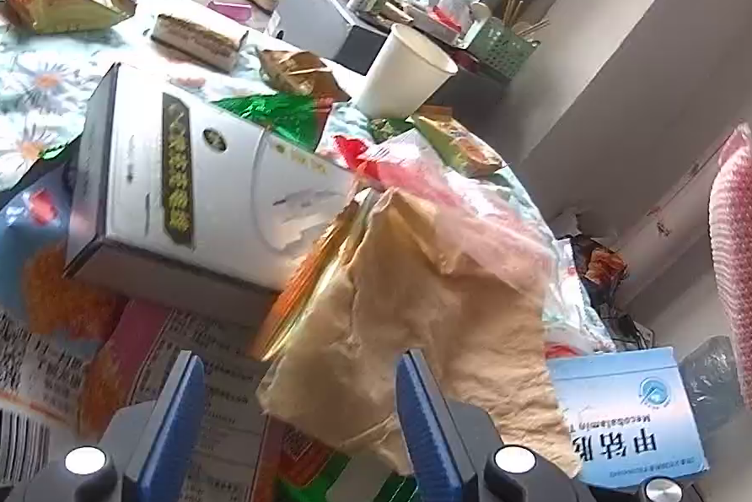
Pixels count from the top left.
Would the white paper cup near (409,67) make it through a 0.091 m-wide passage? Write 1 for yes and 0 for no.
1

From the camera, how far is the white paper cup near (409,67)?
0.436 m

